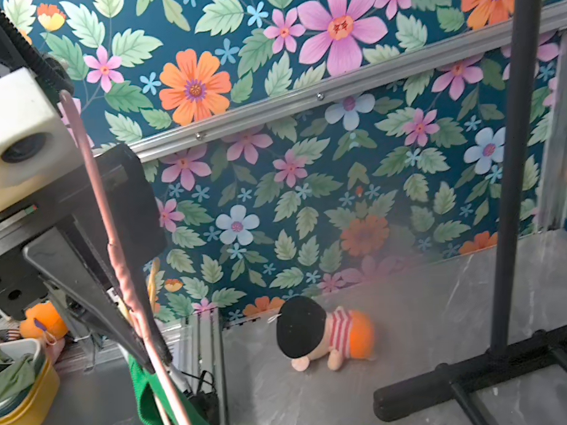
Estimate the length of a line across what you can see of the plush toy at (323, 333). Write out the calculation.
Physical span ~ 16.8 cm
Opposite edges: (277, 333), (374, 333)
Apparent span = 374 - 277 = 97 px
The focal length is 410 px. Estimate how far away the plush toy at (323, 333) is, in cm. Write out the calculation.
Distance from the camera = focal length * physical span / apparent span = 410 * 16.8 / 97 = 71.0 cm
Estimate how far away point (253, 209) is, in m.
0.837
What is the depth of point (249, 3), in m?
0.635
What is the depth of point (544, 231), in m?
0.865
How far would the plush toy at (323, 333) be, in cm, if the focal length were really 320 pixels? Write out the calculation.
Distance from the camera = focal length * physical span / apparent span = 320 * 16.8 / 97 = 55.4 cm
